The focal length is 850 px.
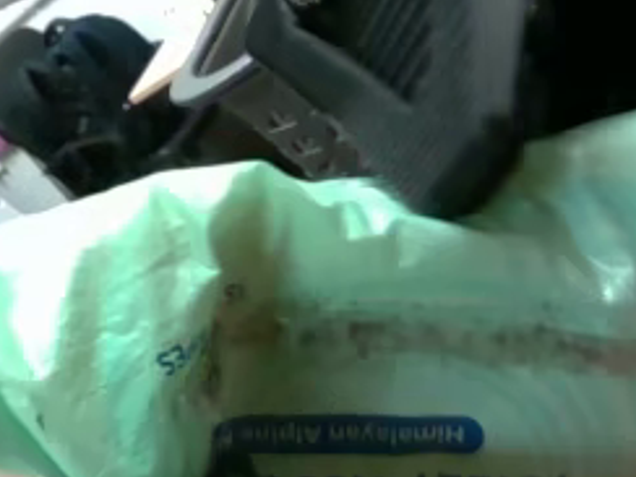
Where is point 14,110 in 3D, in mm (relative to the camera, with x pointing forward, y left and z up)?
(2516, 949, 398)

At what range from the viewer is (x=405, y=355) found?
92 millimetres

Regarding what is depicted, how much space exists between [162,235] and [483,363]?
0.038 metres

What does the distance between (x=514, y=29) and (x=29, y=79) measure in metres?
2.594

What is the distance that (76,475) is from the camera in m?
0.069

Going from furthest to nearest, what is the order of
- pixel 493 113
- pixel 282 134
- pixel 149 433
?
pixel 282 134 > pixel 493 113 > pixel 149 433

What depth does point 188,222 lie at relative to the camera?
7.8 cm

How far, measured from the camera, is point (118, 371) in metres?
0.071

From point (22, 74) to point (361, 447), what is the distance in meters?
2.620

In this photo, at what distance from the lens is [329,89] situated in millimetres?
119

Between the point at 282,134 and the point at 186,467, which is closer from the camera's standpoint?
the point at 186,467

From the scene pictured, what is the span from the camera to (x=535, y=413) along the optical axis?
96 mm

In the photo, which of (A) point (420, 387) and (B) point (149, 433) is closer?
(B) point (149, 433)

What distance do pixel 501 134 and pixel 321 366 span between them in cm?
3.1

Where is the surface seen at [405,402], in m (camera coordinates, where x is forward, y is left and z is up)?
(0.092, -0.009, -0.017)

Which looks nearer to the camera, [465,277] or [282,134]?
[465,277]

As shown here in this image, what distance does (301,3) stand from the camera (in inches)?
4.92

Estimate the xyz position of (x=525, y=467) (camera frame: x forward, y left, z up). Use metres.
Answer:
(0.098, -0.022, -0.025)

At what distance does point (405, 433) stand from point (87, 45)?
102.00 inches

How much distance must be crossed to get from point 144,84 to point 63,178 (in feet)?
1.385

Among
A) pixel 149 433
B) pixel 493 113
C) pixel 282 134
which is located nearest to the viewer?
pixel 149 433

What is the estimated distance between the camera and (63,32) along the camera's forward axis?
8.301 ft

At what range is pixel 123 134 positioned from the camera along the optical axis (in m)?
2.442
